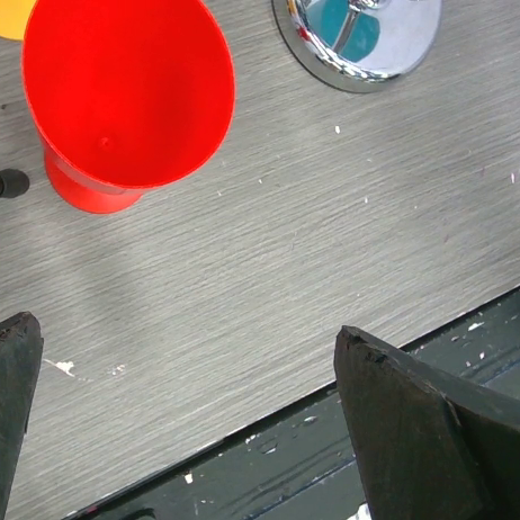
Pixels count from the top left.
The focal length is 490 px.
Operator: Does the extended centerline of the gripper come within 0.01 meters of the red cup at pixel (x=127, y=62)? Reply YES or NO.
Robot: NO
